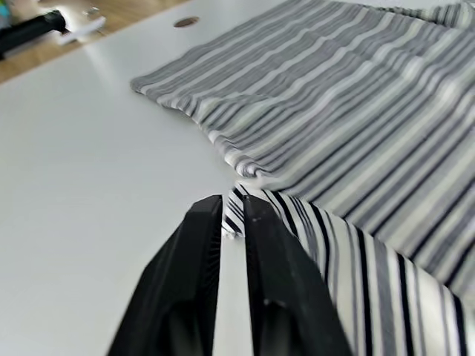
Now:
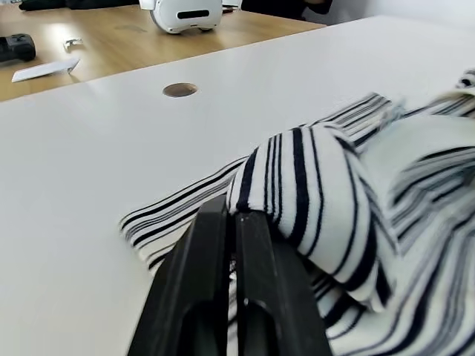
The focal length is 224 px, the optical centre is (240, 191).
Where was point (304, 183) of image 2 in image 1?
moved
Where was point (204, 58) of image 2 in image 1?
out of view
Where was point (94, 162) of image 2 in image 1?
[138, 72]
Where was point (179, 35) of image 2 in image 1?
out of view
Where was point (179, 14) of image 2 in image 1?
out of view
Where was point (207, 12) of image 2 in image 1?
out of view
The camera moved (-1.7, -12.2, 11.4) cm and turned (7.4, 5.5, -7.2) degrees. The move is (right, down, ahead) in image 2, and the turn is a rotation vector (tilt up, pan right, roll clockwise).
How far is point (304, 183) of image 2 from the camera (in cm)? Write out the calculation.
In image 1: it moved, so can't triangulate
Depth by eye ≈ 7.7 cm
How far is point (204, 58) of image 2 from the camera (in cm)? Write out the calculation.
In image 1: out of view, so can't triangulate
Depth by eye ≈ 42.8 cm
